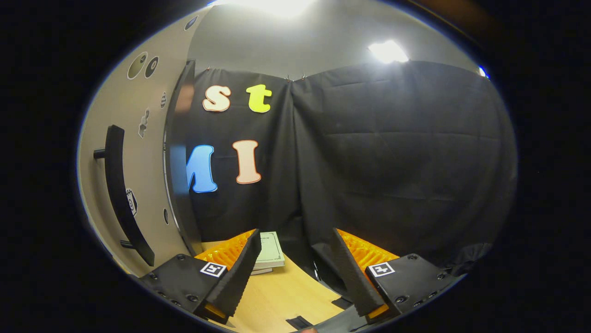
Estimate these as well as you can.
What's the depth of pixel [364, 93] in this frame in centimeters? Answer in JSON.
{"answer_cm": 68.8}
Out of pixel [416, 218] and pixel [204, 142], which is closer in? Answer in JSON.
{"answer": "pixel [416, 218]"}
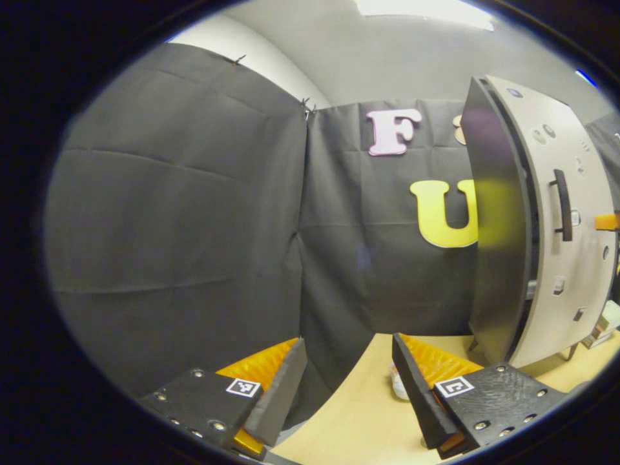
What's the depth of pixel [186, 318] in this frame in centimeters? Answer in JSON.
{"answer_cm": 55.7}
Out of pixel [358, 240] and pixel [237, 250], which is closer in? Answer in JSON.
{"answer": "pixel [237, 250]"}
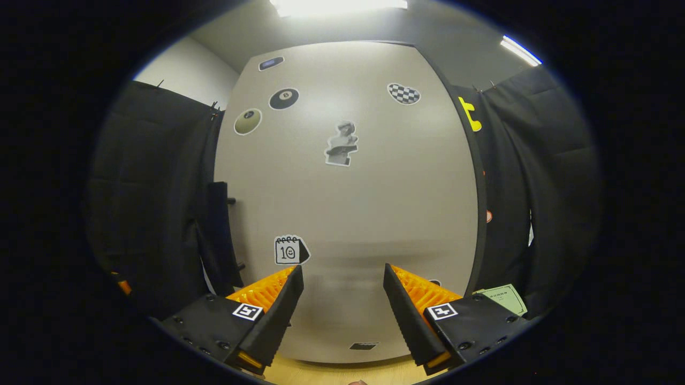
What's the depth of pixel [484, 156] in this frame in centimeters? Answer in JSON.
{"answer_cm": 63.1}
